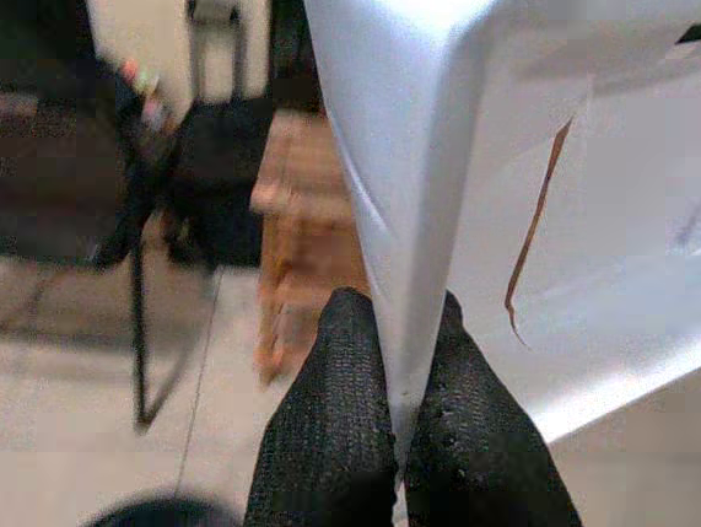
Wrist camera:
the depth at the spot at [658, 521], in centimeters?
87.0

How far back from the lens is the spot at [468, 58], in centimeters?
4.9

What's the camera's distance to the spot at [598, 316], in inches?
9.8

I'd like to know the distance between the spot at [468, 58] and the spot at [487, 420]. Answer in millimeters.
42

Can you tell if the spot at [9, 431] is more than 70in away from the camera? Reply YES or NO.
NO

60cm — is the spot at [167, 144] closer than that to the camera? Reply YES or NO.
NO

